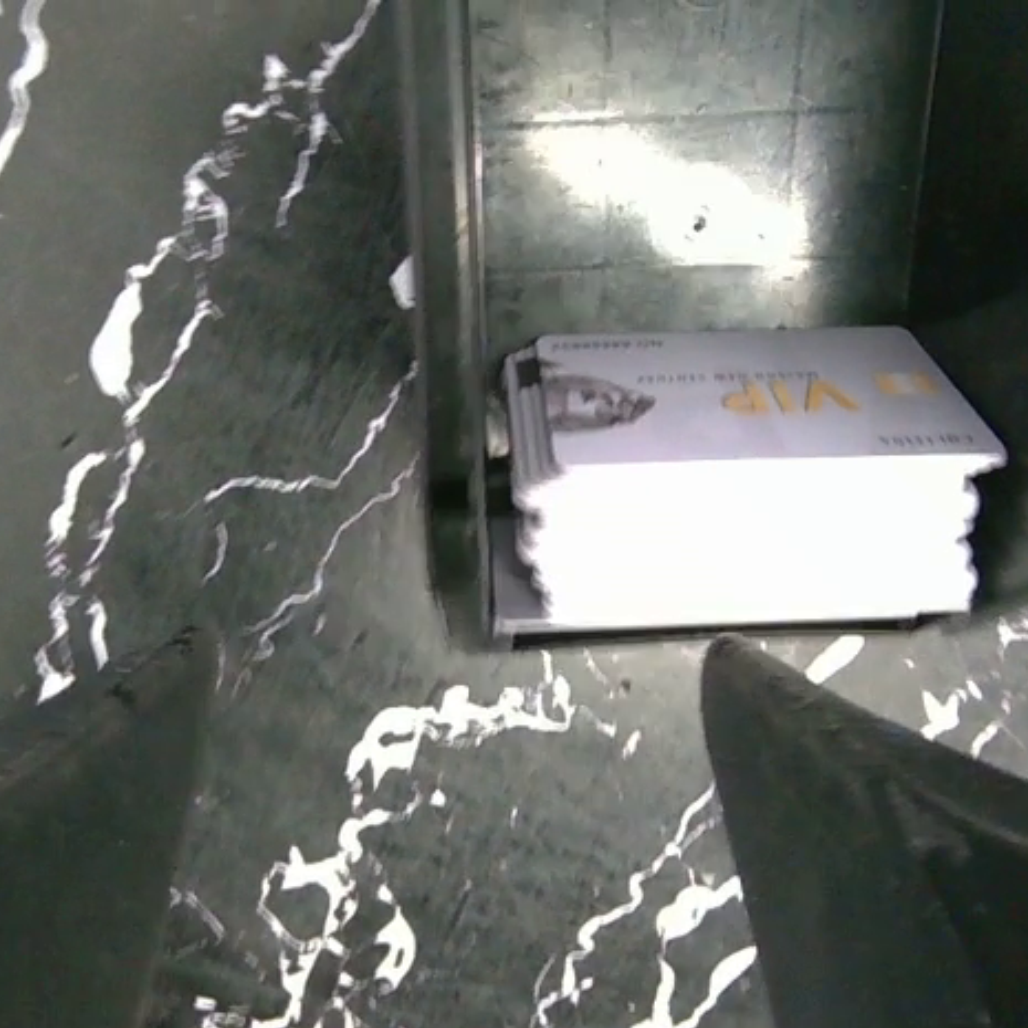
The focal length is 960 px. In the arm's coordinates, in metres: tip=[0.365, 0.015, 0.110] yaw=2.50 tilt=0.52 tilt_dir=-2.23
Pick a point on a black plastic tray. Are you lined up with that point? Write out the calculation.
Black plastic tray: pixel (704, 164)
Where the gripper would land: (454, 480)
Error right in the image: about 0.055 m
Error up in the image: about 0.073 m
Image right, in the arm's axes = (cos(yaw), sin(yaw)) = (cos(2.50), sin(2.50)) = (-0.801, 0.598)
Image up, in the arm's axes = (-sin(yaw), cos(yaw)) = (-0.598, -0.801)
Move = error right * image right + error up * image up = 0.055 * (-0.801, 0.598) + 0.073 * (-0.598, -0.801) = (-0.088, -0.026) m
Goal = tip + move = (0.365, 0.015) + (-0.088, -0.026) = (0.277, -0.011) m
Length of the move = sqrt((-0.088)^2 + (-0.026)^2) = 0.092 m
Lined up (within 0.02 m)? 0.092 >= 0.02, so no
